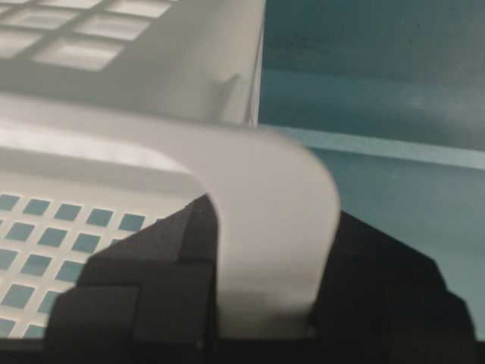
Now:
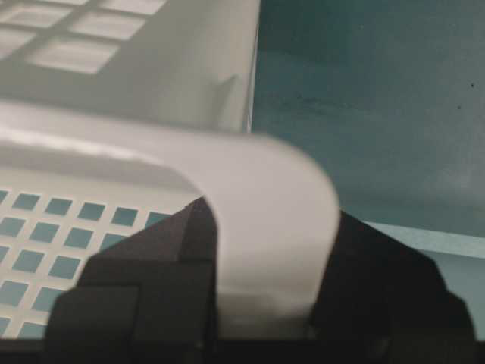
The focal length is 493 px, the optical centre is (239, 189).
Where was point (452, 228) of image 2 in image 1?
[413, 138]
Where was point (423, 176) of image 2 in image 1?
[390, 96]
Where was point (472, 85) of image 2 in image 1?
[422, 24]
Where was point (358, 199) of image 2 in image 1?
[343, 116]
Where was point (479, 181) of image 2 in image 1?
[430, 99]
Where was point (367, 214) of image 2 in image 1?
[350, 128]
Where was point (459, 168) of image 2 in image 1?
[416, 89]
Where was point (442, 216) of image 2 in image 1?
[405, 128]
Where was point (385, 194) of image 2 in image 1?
[363, 111]
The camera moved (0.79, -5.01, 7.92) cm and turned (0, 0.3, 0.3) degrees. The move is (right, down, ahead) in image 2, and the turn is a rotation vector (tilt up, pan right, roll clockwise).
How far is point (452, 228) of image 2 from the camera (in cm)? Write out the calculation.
In image 1: (413, 138)
Lens distortion: small
With the camera's turn undone = (413, 138) rotated by (0, -0.3, -0.3) degrees = (410, 137)
Parallax in y = 137 − 228 = -91 px
Pixels from centre = 137 − 189 = -52 px
Depth = (focal length × move down − pixels from centre × move ahead) ÷ parallax = (493 × (-5.01) − (-52) × 7.92) ÷ (-91) = (-2469.93 − (-411.84)) ÷ (-91) = -2058.09 ÷ (-91) = 22.6 cm
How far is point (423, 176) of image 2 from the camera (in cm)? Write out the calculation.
In image 1: (390, 96)
Lens distortion: small
With the camera's turn undone = (390, 96) rotated by (0, -0.3, -0.3) degrees = (387, 95)
Parallax in y = 95 − 176 = -81 px
Pixels from centre = 95 − 189 = -94 px
Depth = (focal length × move down − pixels from centre × move ahead) ÷ parallax = (493 × (-5.01) − (-94) × 7.92) ÷ (-81) = (-2469.93 − (-744.48)) ÷ (-81) = -1725.45 ÷ (-81) = 21.3 cm
